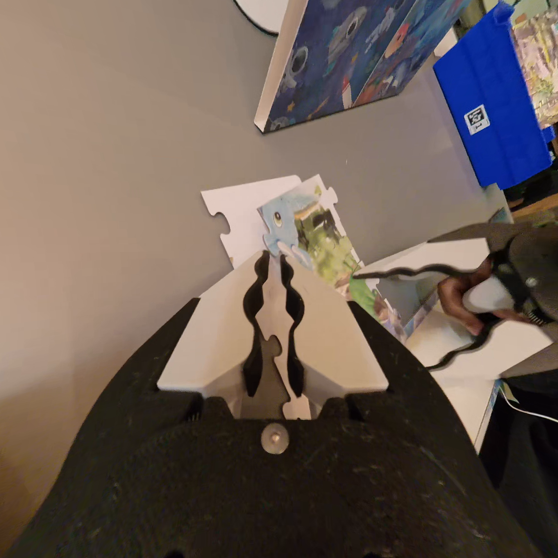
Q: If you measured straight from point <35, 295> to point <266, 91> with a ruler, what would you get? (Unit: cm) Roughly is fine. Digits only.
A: 19
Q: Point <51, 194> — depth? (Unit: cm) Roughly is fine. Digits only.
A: 12
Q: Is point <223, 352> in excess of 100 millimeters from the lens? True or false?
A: False.
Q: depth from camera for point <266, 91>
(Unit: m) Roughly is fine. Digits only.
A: 0.17
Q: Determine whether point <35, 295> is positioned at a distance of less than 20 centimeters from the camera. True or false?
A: True.
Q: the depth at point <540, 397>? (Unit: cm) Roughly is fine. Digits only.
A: 36
